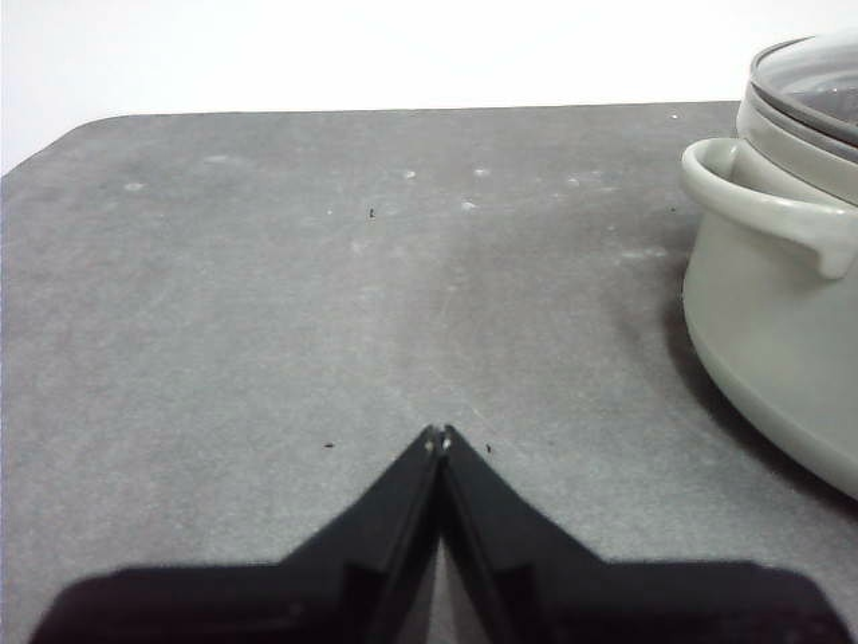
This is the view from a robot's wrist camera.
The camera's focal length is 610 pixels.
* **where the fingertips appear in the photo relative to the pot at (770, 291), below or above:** below
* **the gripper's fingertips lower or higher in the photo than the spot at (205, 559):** higher
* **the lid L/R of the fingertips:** right
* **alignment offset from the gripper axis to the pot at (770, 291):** 12.4 cm right / 0.1 cm up
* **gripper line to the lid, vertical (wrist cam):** 7.9 cm up
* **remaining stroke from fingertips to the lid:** 20.2 cm
